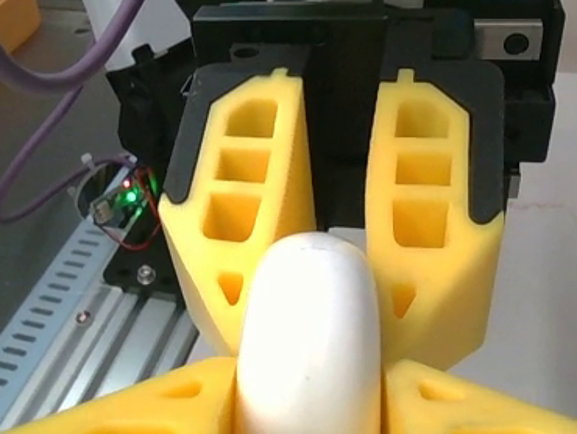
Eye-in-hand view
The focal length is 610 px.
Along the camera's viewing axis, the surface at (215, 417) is 7.4 centimetres out.
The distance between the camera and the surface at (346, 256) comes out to 9.2 centimetres.
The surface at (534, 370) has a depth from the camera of 37.4 centimetres.
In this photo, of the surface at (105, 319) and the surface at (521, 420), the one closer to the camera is the surface at (521, 420).
